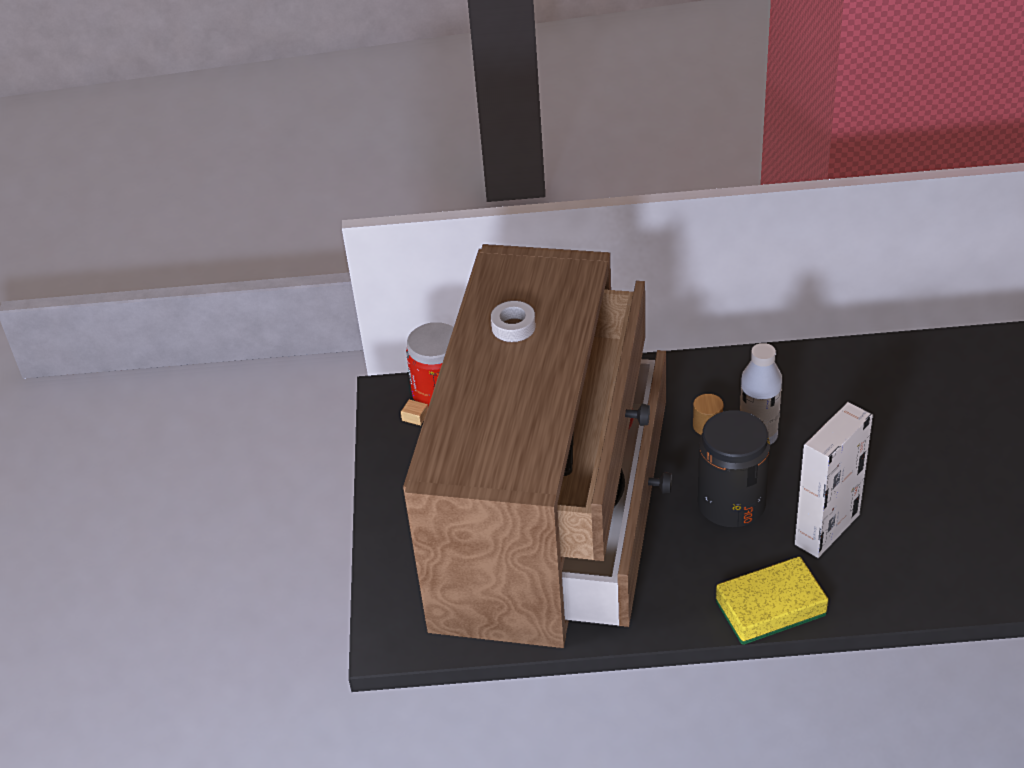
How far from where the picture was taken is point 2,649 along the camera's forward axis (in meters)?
3.055

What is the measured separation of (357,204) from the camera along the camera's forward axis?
13.215 feet

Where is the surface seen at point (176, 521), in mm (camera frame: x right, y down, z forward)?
(-705, 289, 3270)

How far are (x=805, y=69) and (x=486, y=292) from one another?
1.064 meters

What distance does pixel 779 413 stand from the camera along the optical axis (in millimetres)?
2060

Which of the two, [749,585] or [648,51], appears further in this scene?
[648,51]

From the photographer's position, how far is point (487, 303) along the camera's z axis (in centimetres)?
193.5

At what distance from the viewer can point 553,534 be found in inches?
67.55

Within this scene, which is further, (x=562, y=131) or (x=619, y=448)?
(x=562, y=131)

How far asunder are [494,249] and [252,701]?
1.285m

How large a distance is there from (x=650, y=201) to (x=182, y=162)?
224.9 centimetres

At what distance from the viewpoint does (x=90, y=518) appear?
3.292m

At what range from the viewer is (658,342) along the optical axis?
2470 millimetres

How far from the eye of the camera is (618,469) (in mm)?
1847

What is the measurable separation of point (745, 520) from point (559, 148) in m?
2.334

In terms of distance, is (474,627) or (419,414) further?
(419,414)

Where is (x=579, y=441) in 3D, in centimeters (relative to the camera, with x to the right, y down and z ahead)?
(8.3, 7.1, 191.1)
